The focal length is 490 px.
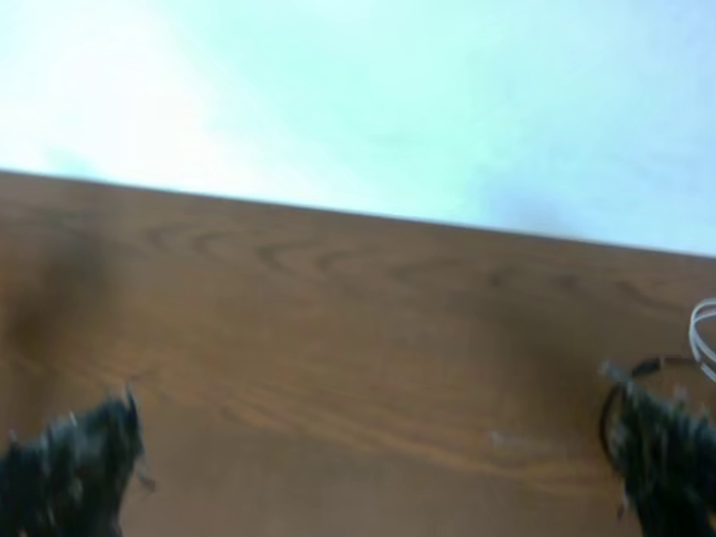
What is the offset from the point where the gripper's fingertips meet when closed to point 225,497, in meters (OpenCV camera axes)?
(-0.141, 0.208, 0.418)

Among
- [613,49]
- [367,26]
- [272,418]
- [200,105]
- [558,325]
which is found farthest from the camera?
[200,105]

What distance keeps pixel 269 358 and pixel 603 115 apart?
48.9 centimetres

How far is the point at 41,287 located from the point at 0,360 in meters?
0.12

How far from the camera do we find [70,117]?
759 millimetres

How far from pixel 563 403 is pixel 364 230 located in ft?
1.19

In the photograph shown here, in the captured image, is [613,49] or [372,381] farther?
[372,381]

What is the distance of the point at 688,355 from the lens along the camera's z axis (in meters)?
0.56

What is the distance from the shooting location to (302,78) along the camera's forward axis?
0.60 meters

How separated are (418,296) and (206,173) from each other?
39.7 centimetres

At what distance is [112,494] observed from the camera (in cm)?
8.8

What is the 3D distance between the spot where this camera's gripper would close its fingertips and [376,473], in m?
0.46

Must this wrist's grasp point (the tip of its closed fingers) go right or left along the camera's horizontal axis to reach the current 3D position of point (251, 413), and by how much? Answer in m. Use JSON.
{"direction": "left", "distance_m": 0.126}

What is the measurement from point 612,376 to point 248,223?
554mm

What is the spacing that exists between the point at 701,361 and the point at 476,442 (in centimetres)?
28.6

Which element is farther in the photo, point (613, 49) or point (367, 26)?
point (367, 26)

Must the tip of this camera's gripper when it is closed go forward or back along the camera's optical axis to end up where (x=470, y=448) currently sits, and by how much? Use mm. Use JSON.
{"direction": "forward", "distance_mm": 425}

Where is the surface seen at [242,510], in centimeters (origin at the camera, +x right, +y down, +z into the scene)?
(-12.0, 25.2, 50.4)

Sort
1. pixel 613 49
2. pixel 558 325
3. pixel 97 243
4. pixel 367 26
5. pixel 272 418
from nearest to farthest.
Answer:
pixel 613 49
pixel 367 26
pixel 272 418
pixel 558 325
pixel 97 243

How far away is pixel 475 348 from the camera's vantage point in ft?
1.95

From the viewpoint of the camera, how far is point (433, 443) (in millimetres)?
527

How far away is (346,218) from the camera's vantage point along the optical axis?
75.7 centimetres

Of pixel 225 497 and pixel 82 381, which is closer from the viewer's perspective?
pixel 225 497

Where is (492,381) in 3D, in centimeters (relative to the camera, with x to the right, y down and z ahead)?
(15.9, 13.2, 56.5)

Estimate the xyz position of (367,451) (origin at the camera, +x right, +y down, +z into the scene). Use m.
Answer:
(0.011, 0.200, 0.530)

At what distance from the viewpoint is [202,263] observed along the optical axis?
0.73 meters

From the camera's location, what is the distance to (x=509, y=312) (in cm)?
62.2
